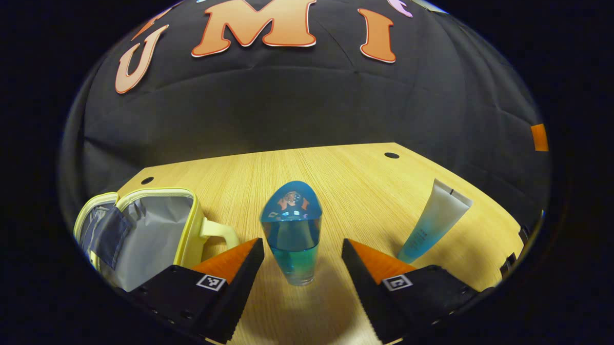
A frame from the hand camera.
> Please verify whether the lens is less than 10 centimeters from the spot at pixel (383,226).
No.
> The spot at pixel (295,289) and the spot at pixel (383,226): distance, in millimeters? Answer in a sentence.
distance from the spot at pixel (295,289) to the spot at pixel (383,226) is roughly 175 millimeters
